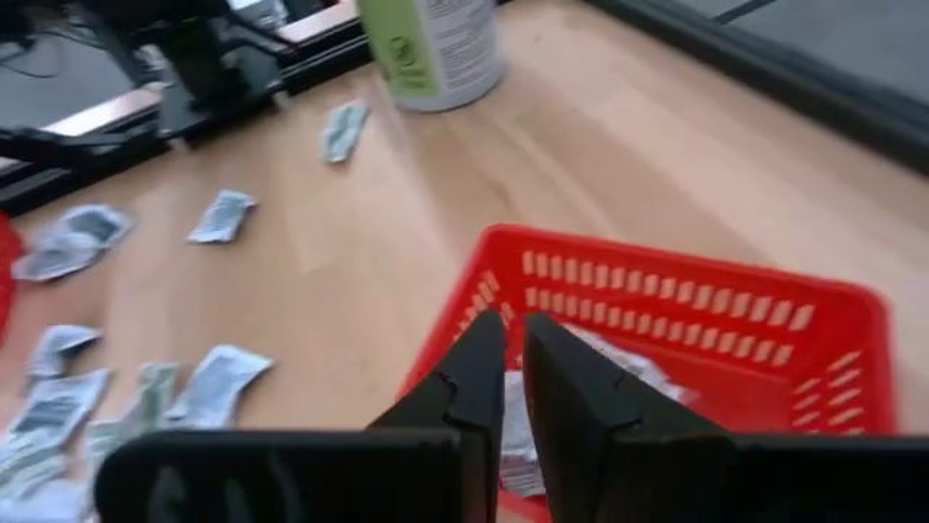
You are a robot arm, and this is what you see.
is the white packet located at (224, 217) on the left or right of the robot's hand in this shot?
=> left
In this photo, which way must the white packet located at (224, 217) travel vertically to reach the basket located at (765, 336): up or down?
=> down
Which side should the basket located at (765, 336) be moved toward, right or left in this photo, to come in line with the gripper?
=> left
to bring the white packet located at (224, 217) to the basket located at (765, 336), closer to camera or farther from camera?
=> closer
